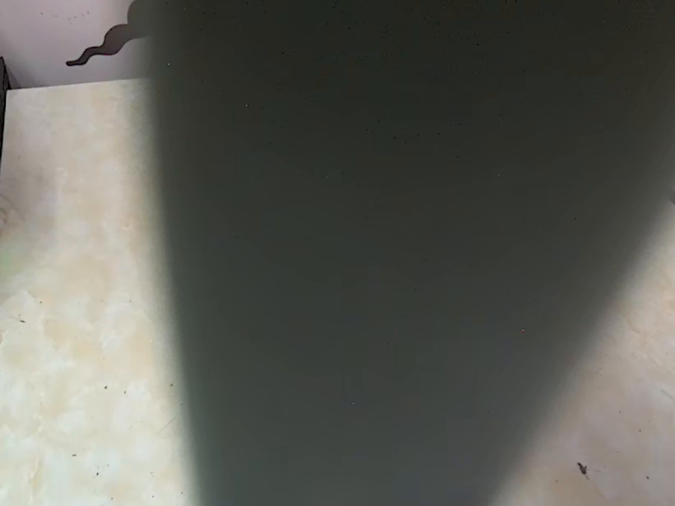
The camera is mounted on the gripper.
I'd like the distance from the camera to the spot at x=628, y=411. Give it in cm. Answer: 47.4 cm
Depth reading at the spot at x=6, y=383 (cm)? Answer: 39.5 cm
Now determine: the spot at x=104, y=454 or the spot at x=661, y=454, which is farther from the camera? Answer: the spot at x=661, y=454
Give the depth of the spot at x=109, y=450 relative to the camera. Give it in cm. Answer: 38.2 cm
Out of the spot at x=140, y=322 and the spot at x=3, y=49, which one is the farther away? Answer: the spot at x=3, y=49
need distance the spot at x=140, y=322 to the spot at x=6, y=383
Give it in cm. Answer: 10.3 cm
